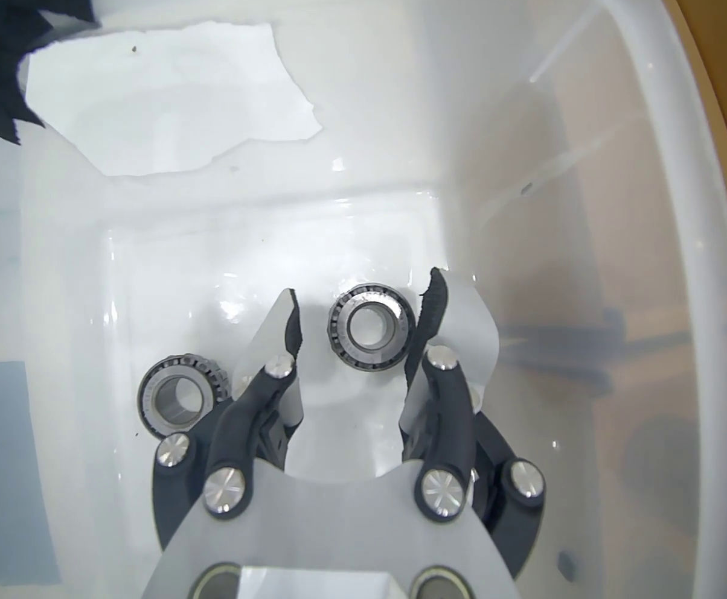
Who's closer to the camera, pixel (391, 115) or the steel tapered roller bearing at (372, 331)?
pixel (391, 115)
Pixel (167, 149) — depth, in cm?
9.0
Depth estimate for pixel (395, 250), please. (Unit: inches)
5.6
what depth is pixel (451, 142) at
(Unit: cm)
11.1
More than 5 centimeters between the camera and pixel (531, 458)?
Yes.
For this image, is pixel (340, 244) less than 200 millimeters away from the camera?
Yes.
